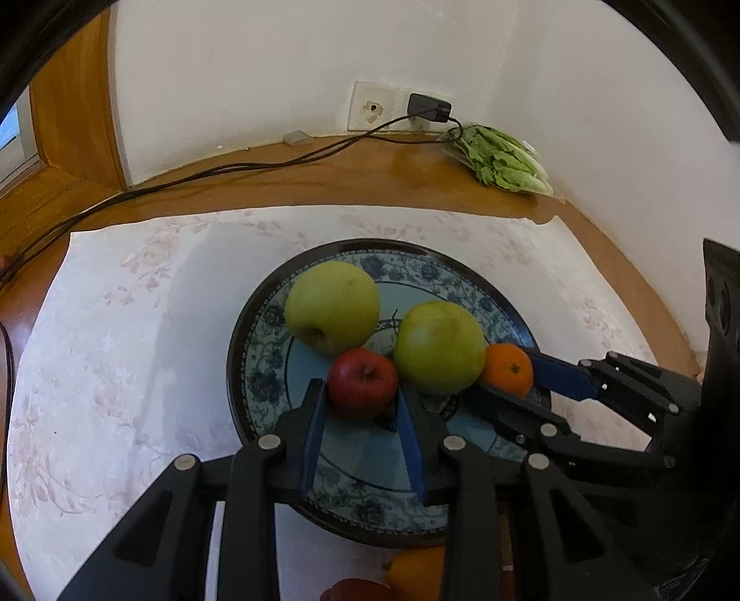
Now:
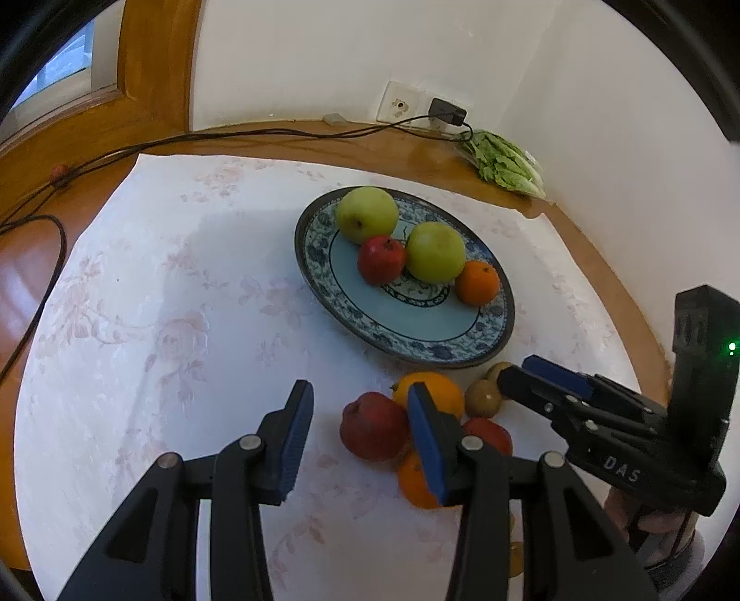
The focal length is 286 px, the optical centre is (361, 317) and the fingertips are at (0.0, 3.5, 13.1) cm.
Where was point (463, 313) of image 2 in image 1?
[482, 431]
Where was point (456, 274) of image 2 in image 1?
[473, 378]
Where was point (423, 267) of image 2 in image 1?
[424, 376]
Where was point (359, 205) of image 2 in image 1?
[315, 305]
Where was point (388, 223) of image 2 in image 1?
[364, 322]
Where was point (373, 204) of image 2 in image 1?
[336, 300]
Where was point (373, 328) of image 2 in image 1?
[356, 493]
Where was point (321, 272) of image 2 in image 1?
[274, 419]
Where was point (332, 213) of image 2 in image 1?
[284, 307]
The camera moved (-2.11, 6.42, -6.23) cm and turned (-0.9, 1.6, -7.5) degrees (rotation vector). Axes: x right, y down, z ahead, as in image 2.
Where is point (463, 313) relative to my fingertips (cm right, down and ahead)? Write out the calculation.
Match in image 1: (482, 431)
Lens distortion: too large to triangulate
Depth ≈ 20.2 cm
Right of the camera ≈ 7.5 cm
Down from the camera ≈ -0.3 cm
From the fingertips = (right, down, depth) − fingertips = (7.5, -0.3, 20.2) − (0.0, 3.5, 13.1) = (7.5, -3.8, 7.1) cm
Is that point where the fingertips would close? no
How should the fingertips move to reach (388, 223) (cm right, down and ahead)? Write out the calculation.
Match in image 1: (364, 322)
Lens distortion: small
Without the rotation = (364, 322) rotated by (0.9, -1.6, 7.5) degrees = (356, 317)
Shift in y = 317 − 223 = 94 px
Pixels from centre = 317 − 317 = 0 px
Depth = (focal length × move down − pixels from centre × move ahead) ÷ shift = (286 × 6.42 − 0 × (-6.23)) ÷ 94 = (1836.12 − 0) ÷ 94 = 1836.12 ÷ 94 = 19.5 cm
Right of the camera ≈ 2.0 cm
Down from the camera ≈ -6.7 cm
From the fingertips = (right, down, depth) − fingertips = (2.0, -6.7, 19.5) − (0.0, 3.5, 13.1) = (2.0, -10.2, 6.4) cm
Is that point where the fingertips would close? no
